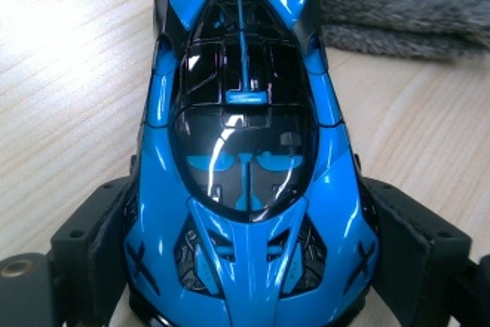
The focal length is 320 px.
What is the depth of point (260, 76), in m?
0.084
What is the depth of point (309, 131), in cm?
8.3
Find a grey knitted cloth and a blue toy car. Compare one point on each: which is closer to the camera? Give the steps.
Grey knitted cloth: pixel (410, 28), depth ≈ 14.5 cm
Blue toy car: pixel (251, 241), depth ≈ 7.2 cm
Comparison: 7.2 < 14.5
Closer to the camera: blue toy car
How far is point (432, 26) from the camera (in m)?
0.142
